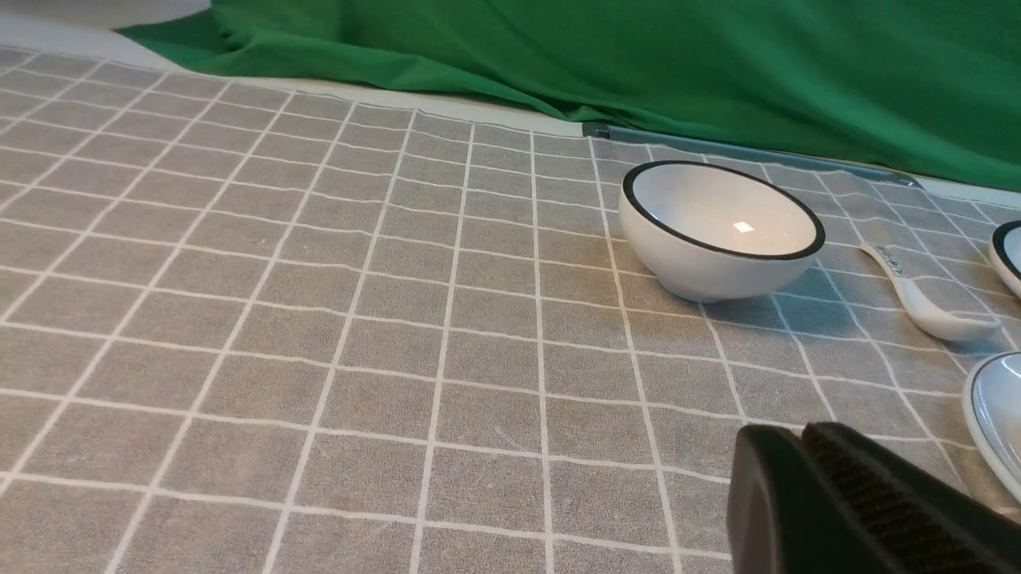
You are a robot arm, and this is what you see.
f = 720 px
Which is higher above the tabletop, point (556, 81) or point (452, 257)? It's point (556, 81).
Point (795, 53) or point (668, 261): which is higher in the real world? It's point (795, 53).
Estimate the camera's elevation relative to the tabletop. It's 0.226 m up.
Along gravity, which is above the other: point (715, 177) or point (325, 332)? It's point (715, 177).
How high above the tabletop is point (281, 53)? It's 0.020 m up.
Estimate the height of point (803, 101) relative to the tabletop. Its height is 0.044 m.
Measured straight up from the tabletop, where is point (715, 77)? Its height is 0.050 m.
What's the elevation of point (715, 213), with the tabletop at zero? It's 0.031 m up.
